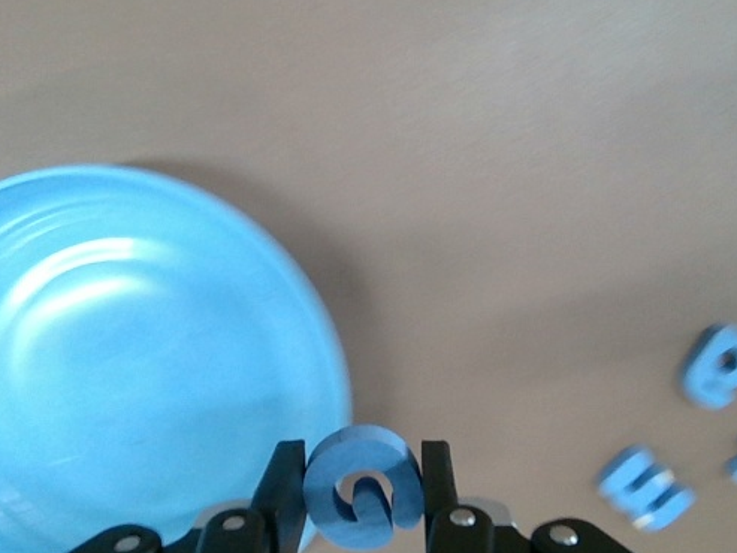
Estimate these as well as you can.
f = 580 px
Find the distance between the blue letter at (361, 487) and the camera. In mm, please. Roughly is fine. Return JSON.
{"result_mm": 148}
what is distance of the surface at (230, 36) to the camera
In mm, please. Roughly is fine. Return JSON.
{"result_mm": 236}
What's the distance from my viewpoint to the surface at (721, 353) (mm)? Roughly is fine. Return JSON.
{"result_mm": 240}
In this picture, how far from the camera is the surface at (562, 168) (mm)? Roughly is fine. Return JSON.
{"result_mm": 237}
